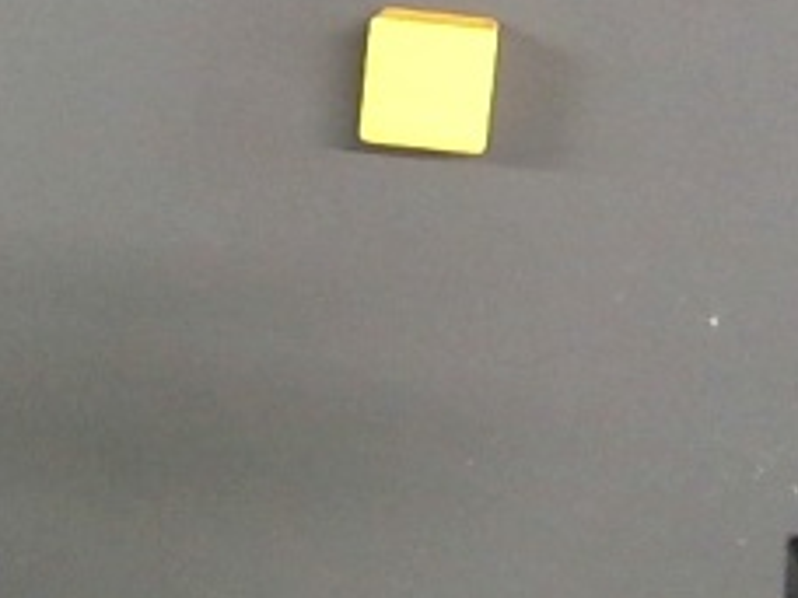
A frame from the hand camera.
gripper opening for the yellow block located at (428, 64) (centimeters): 5.1
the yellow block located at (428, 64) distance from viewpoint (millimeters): 530
